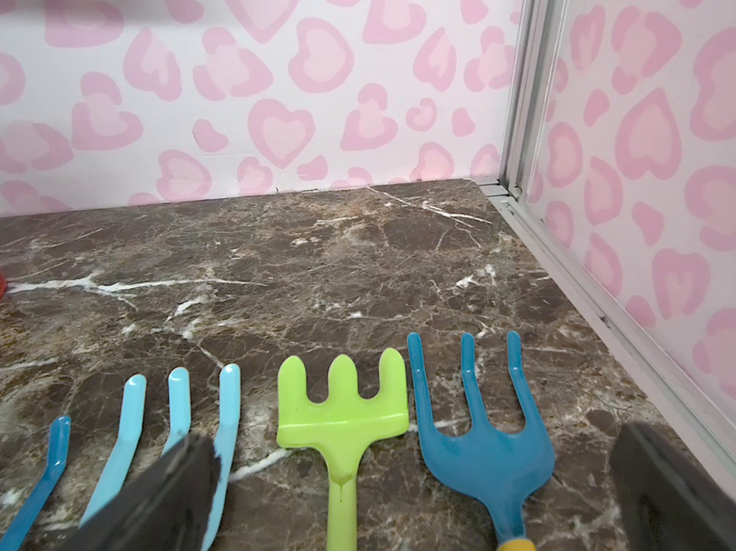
Lining the jaws up with the blue fork at (x=491, y=465) requires a translation of 1.5 inches right and 4.2 inches down.
The hand-frame displacement from the fingertips to the blue rake at (x=29, y=513) is 7.0 inches left, 4.1 inches down and 1.9 inches forward.
Counting only the direction the gripper points, the blue fork at (x=491, y=465) is ahead of the jaw tips by 2.9 inches.
